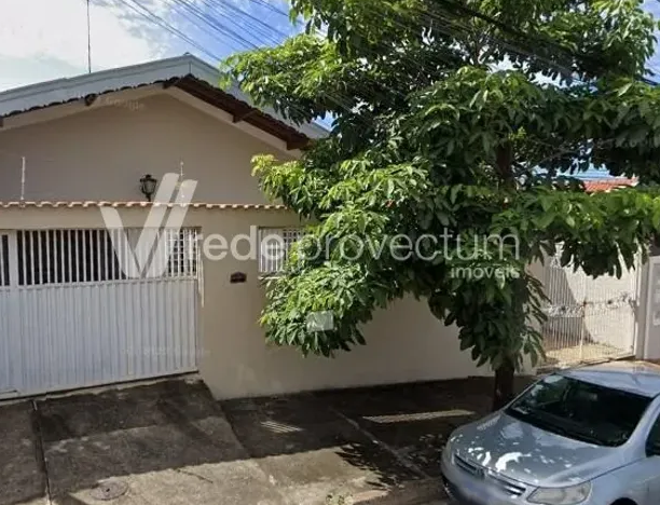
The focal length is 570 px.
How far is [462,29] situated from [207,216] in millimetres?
3813

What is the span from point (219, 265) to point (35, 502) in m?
3.37

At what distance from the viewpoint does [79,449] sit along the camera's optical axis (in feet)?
19.1

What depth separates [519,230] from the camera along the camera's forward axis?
5.17 meters

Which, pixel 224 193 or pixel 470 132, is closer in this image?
pixel 470 132

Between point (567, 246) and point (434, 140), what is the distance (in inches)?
65.1

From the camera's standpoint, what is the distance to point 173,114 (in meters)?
10.4

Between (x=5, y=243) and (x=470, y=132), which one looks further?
(x=5, y=243)

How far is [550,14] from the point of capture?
640 cm

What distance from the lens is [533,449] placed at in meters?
5.11

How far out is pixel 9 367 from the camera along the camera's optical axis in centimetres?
655

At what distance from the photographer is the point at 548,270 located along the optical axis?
1072 cm

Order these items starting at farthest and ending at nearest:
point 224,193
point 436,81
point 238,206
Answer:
point 224,193
point 238,206
point 436,81

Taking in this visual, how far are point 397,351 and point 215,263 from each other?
11.0 feet

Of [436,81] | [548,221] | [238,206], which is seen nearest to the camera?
[548,221]

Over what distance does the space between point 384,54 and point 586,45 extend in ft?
7.40

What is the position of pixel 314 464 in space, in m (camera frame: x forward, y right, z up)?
(6.19, -0.17, -2.25)

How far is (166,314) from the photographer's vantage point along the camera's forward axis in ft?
24.1

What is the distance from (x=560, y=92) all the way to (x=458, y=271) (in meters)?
2.36

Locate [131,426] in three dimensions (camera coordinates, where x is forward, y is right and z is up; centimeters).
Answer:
(636, -220, -192)

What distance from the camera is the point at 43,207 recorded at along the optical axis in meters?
6.48

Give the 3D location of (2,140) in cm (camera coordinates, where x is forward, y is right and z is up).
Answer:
(911, -533, 182)

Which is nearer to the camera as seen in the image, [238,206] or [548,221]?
[548,221]
